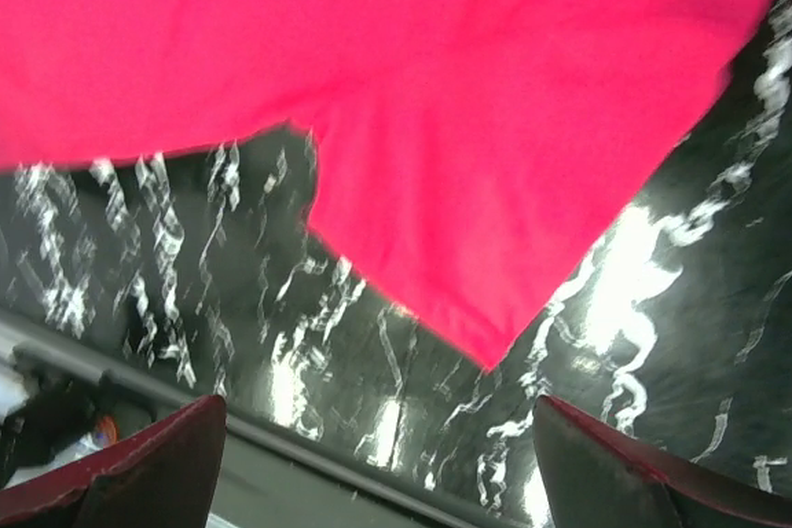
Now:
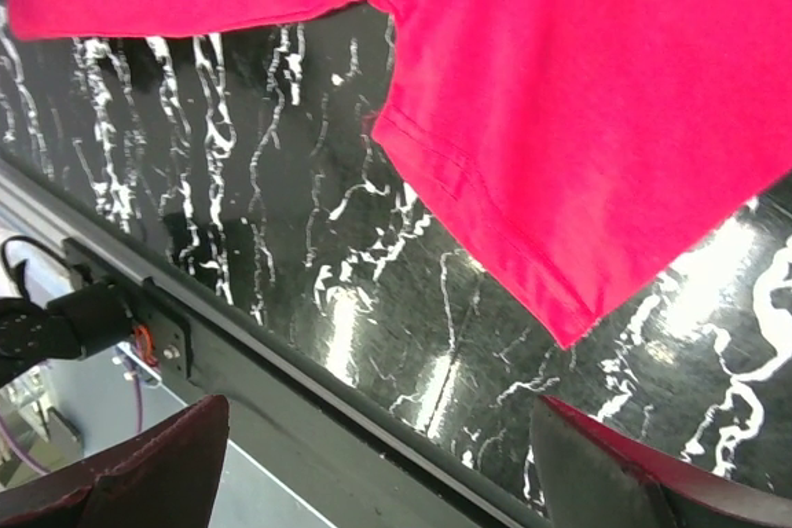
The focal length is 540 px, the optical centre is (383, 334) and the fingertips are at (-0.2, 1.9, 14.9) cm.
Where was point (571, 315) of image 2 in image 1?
[491, 342]
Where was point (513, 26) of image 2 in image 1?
[408, 133]
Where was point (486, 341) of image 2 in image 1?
[427, 376]
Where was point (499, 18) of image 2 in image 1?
[396, 128]
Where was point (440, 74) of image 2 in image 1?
[357, 173]
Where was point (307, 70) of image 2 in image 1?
[244, 176]
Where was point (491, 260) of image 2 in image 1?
[421, 308]
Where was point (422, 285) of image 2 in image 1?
[367, 338]
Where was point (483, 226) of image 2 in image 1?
[410, 282]
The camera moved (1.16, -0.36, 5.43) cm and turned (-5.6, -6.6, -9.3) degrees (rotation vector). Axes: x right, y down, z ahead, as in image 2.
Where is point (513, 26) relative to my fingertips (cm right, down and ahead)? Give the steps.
Same point in image 1: (408, 133)
Lens distortion: small
Corrected for the turn = (408, 133) rotated by (5.6, 6.6, 9.3) degrees = (512, 79)
Shift in y = 79 − 26 = 53 px
Pixels from centre = 79 − 334 = -255 px
Depth = (focal length × move down − pixels from centre × move ahead) / shift = (540 × (-0.36) − (-255) × 5.43) / 53 = (-194.4 − (-1384.65)) / 53 = 1190.25 / 53 = 22.5 cm
Right of the camera ≈ 5.5 cm
Down from the camera ≈ -13.0 cm
Offset = (right, down, depth) − fingertips = (5.5, -13.0, 22.5) − (-0.2, 1.9, 14.9) = (5.7, -14.9, 7.6) cm
Between the fingers? no
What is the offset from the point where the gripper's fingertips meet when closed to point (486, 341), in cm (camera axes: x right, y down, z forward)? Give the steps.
Same point in image 1: (427, 376)
Lens distortion: small
Corrected for the turn = (427, 376) rotated by (5.6, 6.6, 9.3) degrees = (487, 335)
Shift in y = 335 − 341 = -6 px, too small to triangulate
Depth by eye ≈ 30.0 cm
Right of the camera = (x − centre x) × depth / focal length = (486 − 383) × 30.0 / 540 = 5.7 cm
Down from the camera = (y − centre y) × depth / focal length = (341 − 334) × 30.0 / 540 = 0.4 cm
Offset = (right, down, depth) − fingertips = (5.7, 0.4, 30.0) − (-0.2, 1.9, 14.9) = (5.9, -1.5, 15.1) cm
Between the fingers? no
